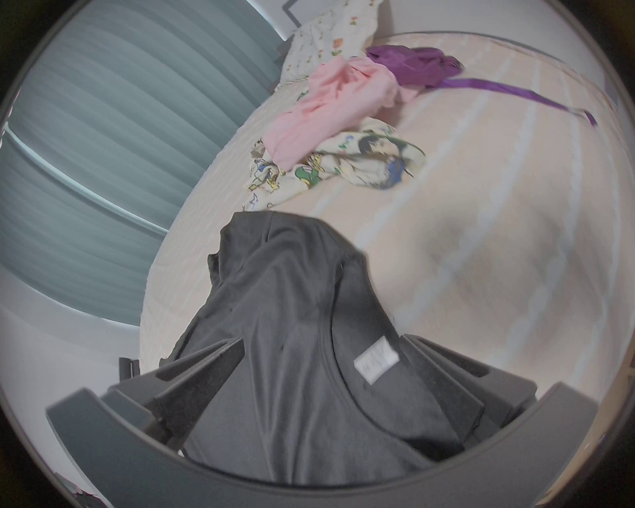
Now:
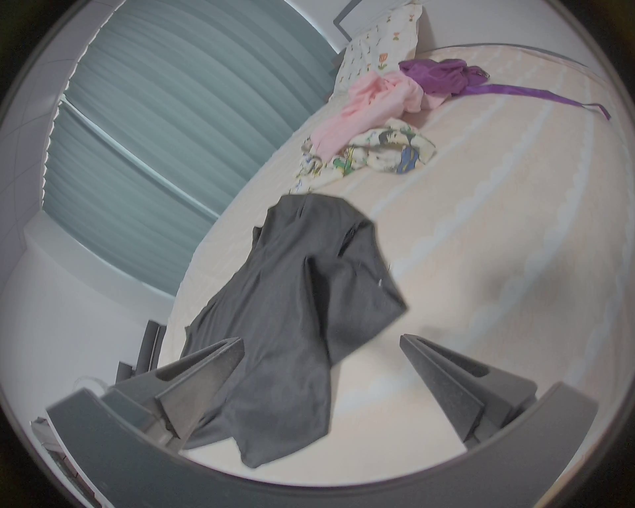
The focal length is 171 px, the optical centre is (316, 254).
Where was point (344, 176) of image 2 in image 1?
[310, 187]
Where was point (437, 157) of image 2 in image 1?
[426, 168]
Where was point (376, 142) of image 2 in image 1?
[355, 150]
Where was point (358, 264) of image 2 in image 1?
[353, 312]
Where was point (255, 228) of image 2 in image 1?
[209, 256]
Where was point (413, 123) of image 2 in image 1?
[389, 122]
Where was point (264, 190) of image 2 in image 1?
[213, 202]
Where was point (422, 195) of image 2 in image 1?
[418, 221]
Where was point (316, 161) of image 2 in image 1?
[271, 168]
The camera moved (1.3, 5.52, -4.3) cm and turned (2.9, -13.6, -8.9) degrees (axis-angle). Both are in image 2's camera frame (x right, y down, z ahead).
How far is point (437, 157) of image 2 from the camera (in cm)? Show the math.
In image 1: (426, 168)
Lens distortion: too large to triangulate
Depth ≈ 16.5 cm
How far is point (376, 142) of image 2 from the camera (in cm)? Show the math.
In image 1: (355, 150)
Lens distortion: too large to triangulate
Depth ≈ 18.9 cm
